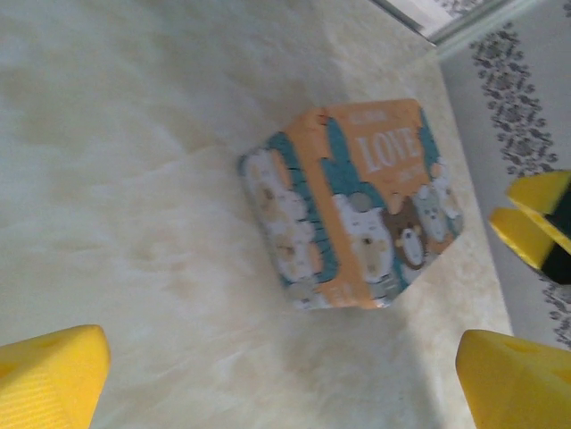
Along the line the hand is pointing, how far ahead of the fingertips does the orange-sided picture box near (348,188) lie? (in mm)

Approximately 131 millimeters

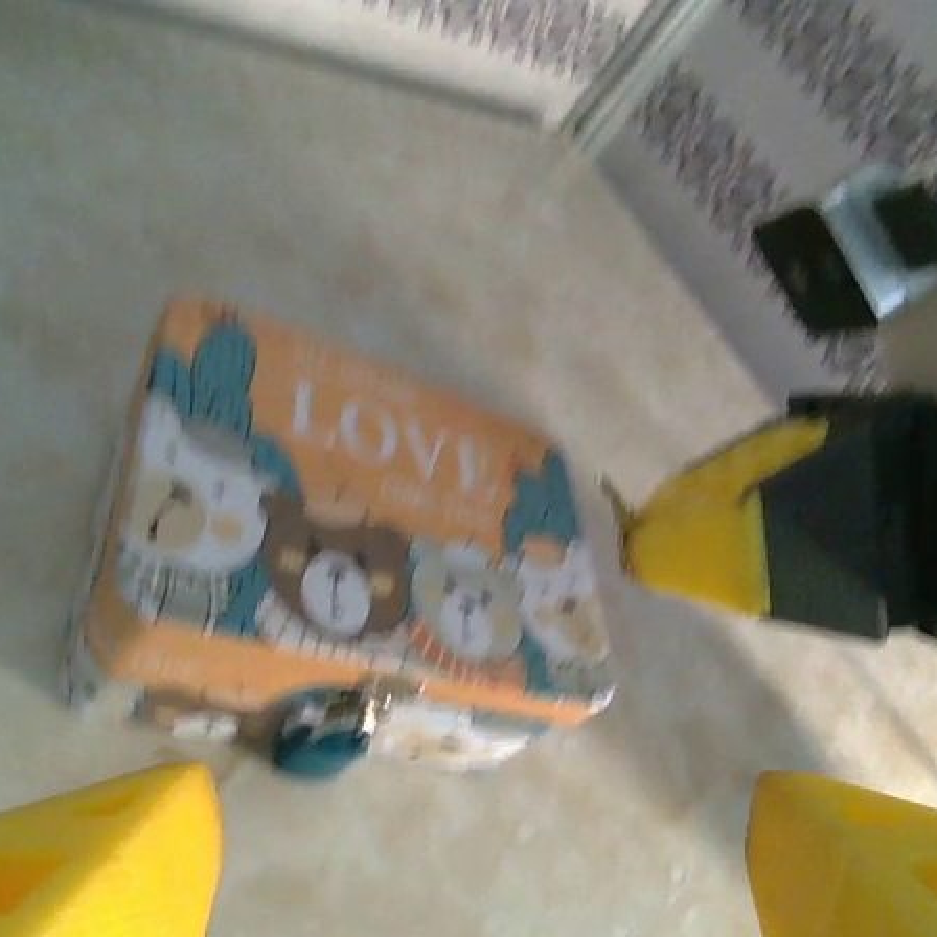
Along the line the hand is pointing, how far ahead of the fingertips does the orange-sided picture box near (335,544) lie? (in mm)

Approximately 157 millimeters

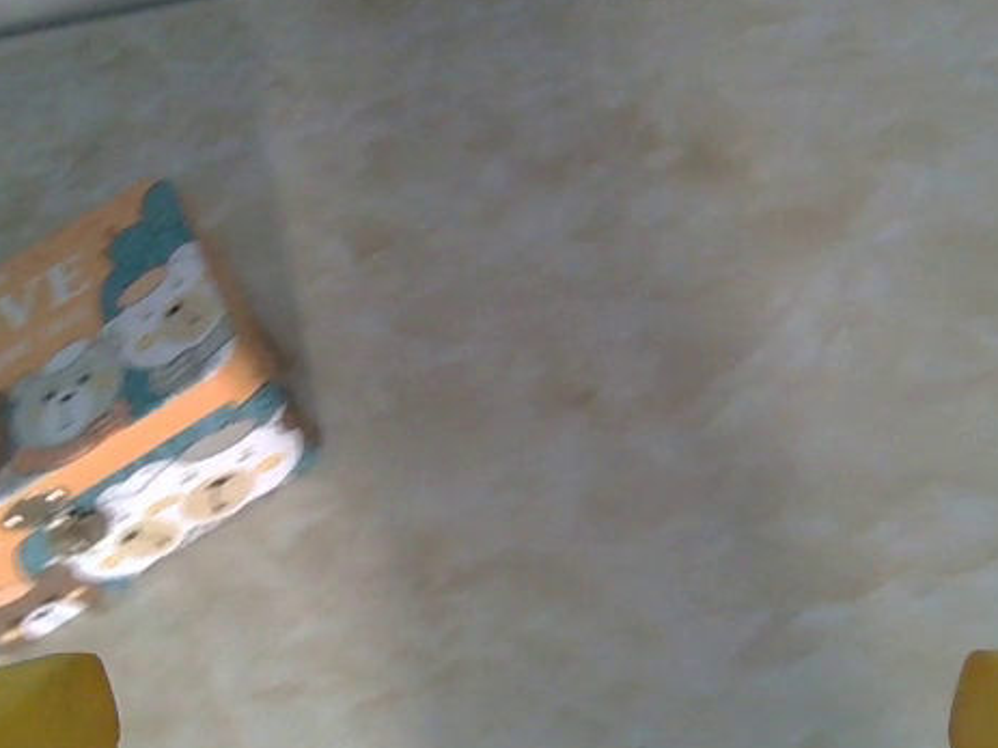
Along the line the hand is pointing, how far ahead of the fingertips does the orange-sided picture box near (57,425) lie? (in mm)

Approximately 185 millimeters

